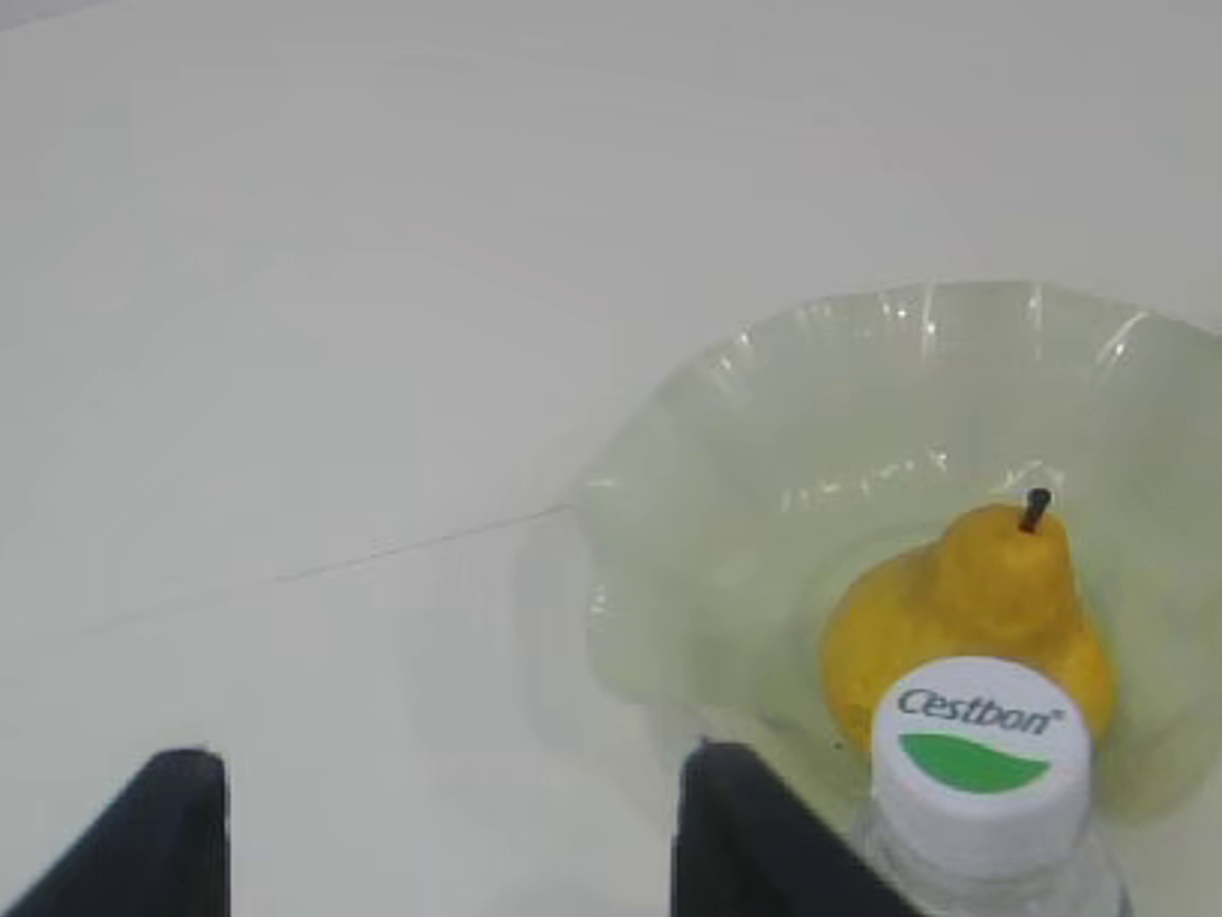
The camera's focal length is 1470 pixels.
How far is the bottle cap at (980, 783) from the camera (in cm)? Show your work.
Actual size ≈ 3.4 cm
Edges: (980, 657), (980, 876)
Size in pixels = 876 - 657 = 219 px
Depth = focal length × actual size / size in pixels = 1470 × 3.4 / 219 = 22.8 cm
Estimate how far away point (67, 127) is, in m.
0.88
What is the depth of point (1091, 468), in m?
0.48
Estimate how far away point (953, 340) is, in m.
0.50
